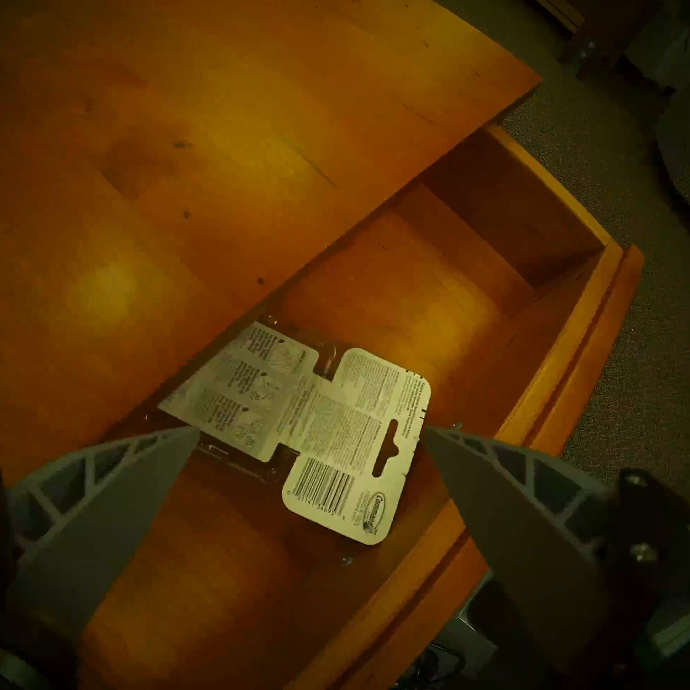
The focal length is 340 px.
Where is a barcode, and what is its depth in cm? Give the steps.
Pixel: (325, 487)
Endpoints: (299, 476), (347, 497)
Apparent size = √((347 - 299)² + (497 - 476)²) = 52 px
Real size ≈ 2.8 cm
Depth = focal length · real size / apparent size = 340 · 2.8 / 52 = 18.3 cm
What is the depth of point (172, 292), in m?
0.125
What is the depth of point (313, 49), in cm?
17.9
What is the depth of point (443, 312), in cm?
25.9
